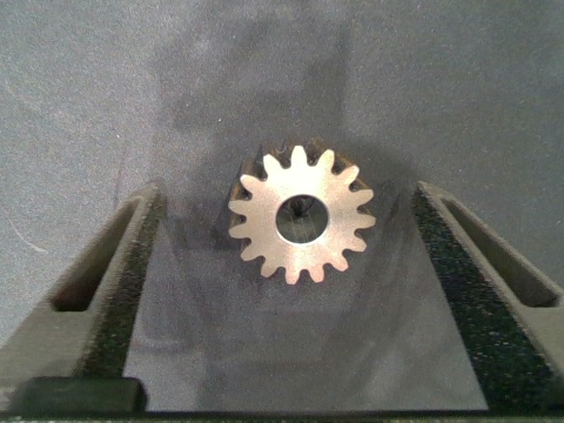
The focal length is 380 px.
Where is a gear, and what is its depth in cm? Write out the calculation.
Position in the image: (306, 188)
Opposite edges: (244, 241), (363, 184)
Size in pixels = sqrt((363 - 244)^2 + (241 - 184)^2) = 132 px
Physical size ≈ 3.8 cm
Distance = focal length * physical size / size in pixels = 380 * 3.8 / 132 = 10.9 cm
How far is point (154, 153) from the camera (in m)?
0.128
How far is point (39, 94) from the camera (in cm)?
12.1
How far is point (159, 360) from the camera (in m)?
0.157
